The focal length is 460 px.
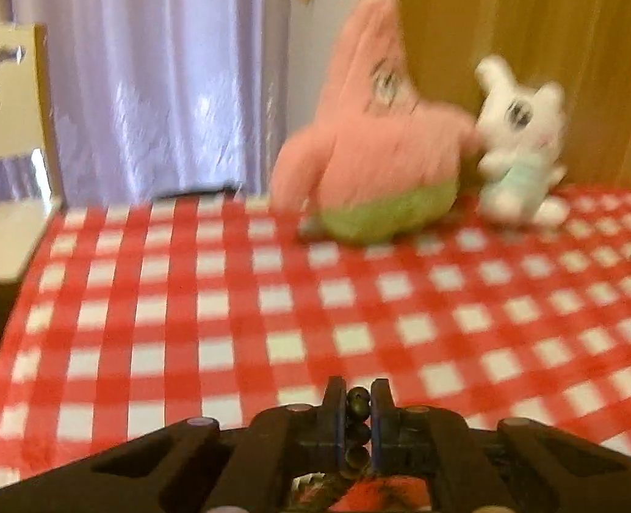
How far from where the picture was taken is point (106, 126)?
123.9 cm

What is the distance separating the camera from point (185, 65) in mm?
1198

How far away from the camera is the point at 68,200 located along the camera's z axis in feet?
4.435

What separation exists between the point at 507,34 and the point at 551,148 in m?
0.143

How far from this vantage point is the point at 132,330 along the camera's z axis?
0.351 m

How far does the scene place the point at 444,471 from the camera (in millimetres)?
71

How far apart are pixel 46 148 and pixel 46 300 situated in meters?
0.992

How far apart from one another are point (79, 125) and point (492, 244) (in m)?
1.244

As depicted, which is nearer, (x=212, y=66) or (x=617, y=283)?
(x=617, y=283)

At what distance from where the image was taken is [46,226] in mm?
1088

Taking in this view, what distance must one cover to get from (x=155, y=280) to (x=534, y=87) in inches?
19.03

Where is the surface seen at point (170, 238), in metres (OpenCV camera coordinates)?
(-0.149, -0.019, 0.453)

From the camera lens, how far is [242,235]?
463mm

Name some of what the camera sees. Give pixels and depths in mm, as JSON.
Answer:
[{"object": "checked tablecloth", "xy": [262, 318], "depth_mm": 371}, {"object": "curtain", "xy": [140, 43], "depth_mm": 1126}]

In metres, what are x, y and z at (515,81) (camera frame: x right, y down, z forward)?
(0.235, -0.214, 0.482)

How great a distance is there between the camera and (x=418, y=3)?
0.415m

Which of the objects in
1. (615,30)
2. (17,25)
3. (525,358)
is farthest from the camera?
(17,25)
